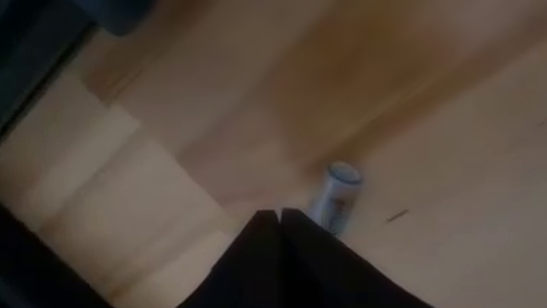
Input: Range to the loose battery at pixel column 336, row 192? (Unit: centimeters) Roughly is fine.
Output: I'd say 12 centimeters.
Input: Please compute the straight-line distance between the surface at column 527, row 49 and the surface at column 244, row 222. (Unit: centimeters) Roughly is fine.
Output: I'd say 8 centimeters.
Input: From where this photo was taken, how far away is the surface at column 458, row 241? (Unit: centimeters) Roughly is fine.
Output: Around 12 centimeters.
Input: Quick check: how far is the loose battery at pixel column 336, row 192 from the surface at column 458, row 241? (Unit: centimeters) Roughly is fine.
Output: Approximately 3 centimeters.
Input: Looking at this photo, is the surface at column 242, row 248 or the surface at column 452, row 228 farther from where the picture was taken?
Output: Farther: the surface at column 452, row 228
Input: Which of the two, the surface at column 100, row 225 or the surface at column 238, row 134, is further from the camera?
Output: I'd go with the surface at column 100, row 225.
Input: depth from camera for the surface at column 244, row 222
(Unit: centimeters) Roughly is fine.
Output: Its depth is about 13 centimeters.
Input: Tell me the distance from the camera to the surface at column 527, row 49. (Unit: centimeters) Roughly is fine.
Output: Looks like 10 centimeters.
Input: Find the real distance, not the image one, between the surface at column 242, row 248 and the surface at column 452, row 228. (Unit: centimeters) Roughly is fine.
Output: About 6 centimeters.
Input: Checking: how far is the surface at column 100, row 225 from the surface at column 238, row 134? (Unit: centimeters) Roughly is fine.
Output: Looks like 5 centimeters.
